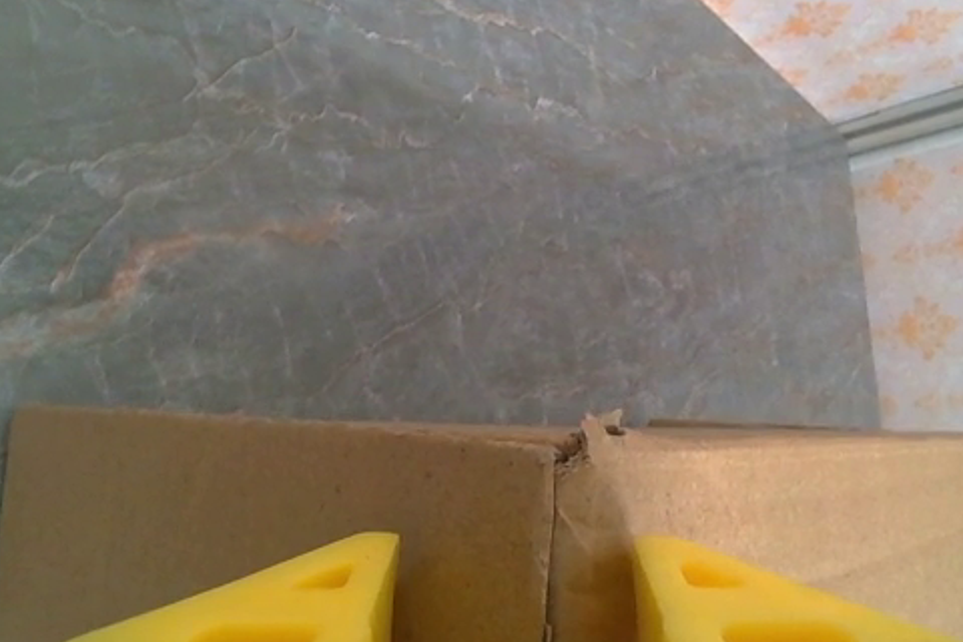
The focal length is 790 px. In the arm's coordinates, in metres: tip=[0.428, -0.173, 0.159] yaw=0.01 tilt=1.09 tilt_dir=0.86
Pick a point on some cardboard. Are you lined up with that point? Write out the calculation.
Cardboard: at (133, 512)
Going straight down, the gripper lands at: (513, 576)
Offset right in the image ≈ -0.008 m
Offset up in the image ≈ 0.008 m
Image right, in the arm's axes = (cos(yaw), sin(yaw)) = (cos(0.01), sin(0.01)) = (1.000, 0.010)
Image up, in the arm's axes = (-sin(yaw), cos(yaw)) = (-0.010, 1.000)
Move = offset right × image right + offset up × image up = -0.008 × (1.000, 0.010) + 0.008 × (-0.010, 1.000) = (-0.008, 0.008) m
New position = tip + move = (0.428, -0.173) + (-0.008, 0.008) = (0.420, -0.165) m
Distance to move = √((-0.008)² + 0.008²) = 0.011 m
Lined up (within 0.02 m)? 0.011 < 0.02, so yes
